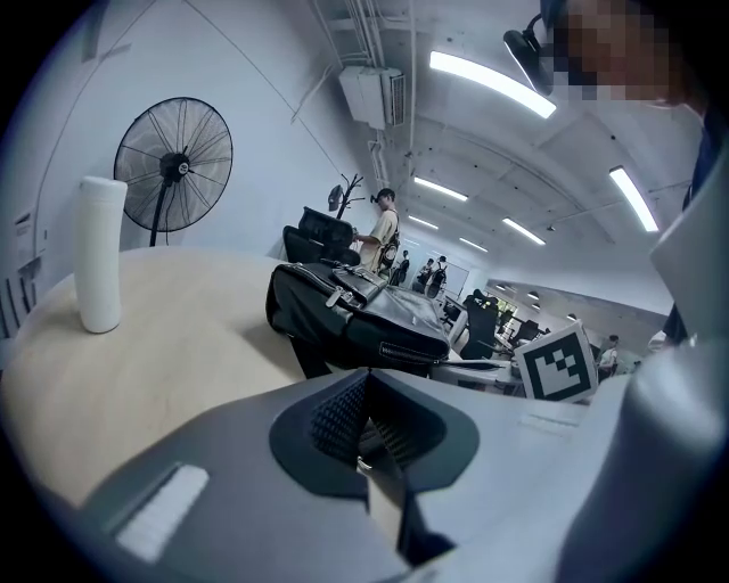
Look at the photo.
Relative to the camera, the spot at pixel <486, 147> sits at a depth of 1.92 meters.
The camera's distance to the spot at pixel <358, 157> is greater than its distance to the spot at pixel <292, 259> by 1.93 meters.
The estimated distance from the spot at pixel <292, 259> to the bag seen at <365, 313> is 0.98 meters.
